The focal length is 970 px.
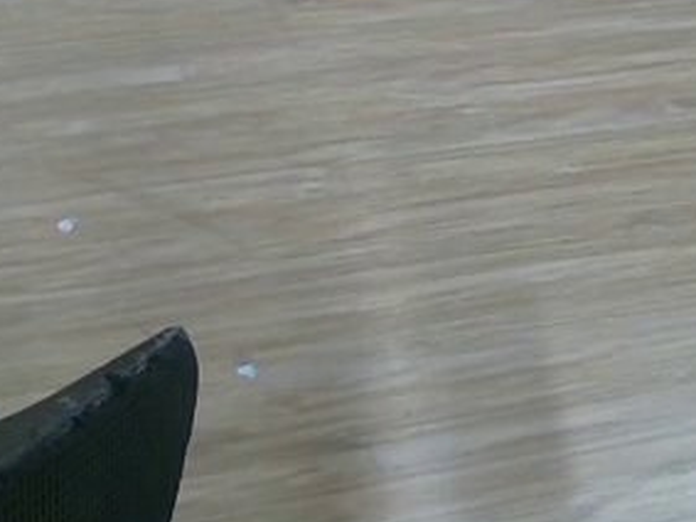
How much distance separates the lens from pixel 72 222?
262mm

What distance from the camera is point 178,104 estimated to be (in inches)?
10.66

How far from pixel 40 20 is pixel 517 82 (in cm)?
13.2

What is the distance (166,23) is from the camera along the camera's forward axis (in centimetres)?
27.7

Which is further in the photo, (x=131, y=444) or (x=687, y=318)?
(x=687, y=318)

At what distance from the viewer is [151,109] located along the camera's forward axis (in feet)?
0.89

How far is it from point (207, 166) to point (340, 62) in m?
0.05

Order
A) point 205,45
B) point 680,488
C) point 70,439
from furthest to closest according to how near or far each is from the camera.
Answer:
point 205,45
point 680,488
point 70,439

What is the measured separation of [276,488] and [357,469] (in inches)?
0.81

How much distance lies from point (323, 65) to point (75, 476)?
0.604 feet

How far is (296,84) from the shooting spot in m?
0.27

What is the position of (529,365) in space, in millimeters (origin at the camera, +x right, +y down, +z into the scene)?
(49, 28, 255)

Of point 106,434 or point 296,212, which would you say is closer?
point 106,434

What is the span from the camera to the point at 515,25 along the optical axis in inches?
11.04

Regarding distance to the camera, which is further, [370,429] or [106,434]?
[370,429]

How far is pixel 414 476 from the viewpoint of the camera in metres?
0.25

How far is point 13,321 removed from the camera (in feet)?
0.84

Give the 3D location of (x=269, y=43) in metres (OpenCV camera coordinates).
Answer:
(-0.021, -0.061, 0.276)

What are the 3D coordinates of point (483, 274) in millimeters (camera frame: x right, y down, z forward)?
(37, 4, 261)

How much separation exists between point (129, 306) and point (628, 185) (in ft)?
0.46

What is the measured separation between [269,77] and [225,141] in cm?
2.2

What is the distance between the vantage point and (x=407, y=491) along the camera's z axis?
247mm

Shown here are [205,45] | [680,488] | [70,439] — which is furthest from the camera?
[205,45]
